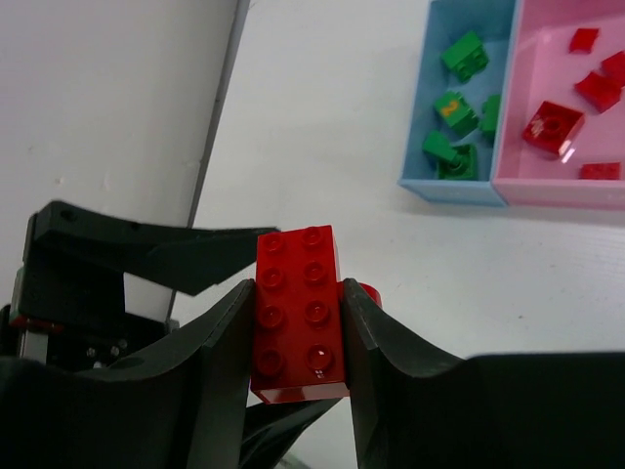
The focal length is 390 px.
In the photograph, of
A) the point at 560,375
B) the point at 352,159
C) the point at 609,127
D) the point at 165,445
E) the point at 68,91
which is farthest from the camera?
the point at 68,91

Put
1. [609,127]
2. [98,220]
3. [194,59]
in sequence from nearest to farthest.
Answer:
[98,220] → [609,127] → [194,59]

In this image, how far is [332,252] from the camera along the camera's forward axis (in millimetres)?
151

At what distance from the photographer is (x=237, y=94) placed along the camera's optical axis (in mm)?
580

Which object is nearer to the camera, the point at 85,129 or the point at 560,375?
the point at 560,375

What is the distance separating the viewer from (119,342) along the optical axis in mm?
193

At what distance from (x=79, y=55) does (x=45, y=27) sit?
0.143 ft

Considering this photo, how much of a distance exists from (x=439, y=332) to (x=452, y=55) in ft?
0.83

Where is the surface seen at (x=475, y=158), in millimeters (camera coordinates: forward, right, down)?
(340, 142, -69)

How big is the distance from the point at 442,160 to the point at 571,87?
117 mm

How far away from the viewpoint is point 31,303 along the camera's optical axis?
16.1 centimetres

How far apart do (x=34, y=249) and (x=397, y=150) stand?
1.094ft

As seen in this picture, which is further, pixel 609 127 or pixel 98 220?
pixel 609 127

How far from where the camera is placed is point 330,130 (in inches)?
18.34

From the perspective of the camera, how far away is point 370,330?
9.2cm

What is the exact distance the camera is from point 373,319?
0.10m

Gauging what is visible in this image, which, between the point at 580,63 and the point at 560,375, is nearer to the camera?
the point at 560,375

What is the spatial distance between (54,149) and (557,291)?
1.948 ft

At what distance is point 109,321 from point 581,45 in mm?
397

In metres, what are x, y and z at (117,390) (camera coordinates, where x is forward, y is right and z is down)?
(0.044, -0.023, 0.018)

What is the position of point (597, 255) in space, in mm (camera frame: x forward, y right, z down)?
(294, 218, 14)

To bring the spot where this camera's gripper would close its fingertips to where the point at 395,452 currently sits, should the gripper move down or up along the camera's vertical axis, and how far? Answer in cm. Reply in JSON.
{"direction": "down", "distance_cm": 1.7}

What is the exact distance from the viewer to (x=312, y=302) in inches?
5.22

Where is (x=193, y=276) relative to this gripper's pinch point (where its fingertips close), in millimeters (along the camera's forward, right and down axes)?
(82, -67, 4)

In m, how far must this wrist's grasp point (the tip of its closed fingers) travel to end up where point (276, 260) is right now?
0.01

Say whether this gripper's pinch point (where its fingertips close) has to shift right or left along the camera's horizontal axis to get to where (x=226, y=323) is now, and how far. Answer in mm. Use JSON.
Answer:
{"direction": "left", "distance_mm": 17}

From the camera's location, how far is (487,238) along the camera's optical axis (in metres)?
0.34
